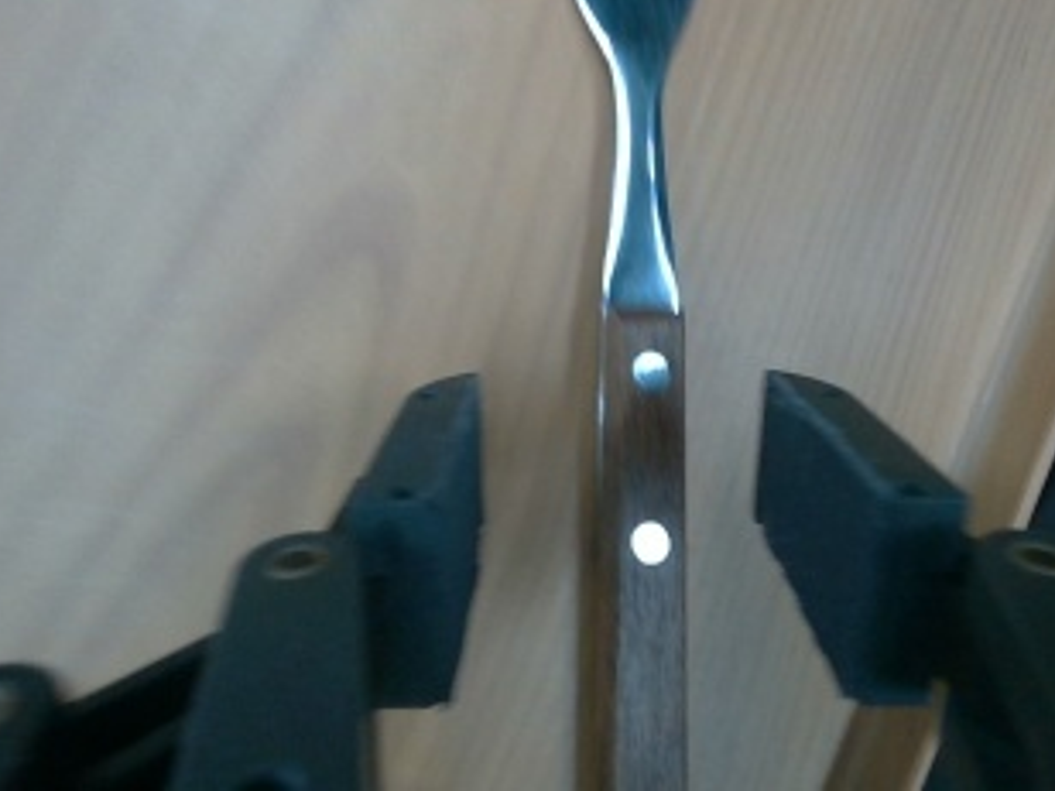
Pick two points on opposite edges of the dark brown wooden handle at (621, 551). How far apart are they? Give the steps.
Real span ≈ 1.3 cm
Edge pixels: (587, 551), (683, 551)
Span in the image = 683 - 587 = 96 px
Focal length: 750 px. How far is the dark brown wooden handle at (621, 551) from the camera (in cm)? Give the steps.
Distance = focal length * real span / span in the image = 750 * 1.3 / 96 = 10.2 cm
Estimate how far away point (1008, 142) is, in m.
0.139
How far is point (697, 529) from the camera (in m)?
0.132
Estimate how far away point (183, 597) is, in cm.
11.6
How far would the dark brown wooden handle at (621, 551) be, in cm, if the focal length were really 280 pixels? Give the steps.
Distance = focal length * real span / span in the image = 280 * 1.3 / 96 = 3.8 cm
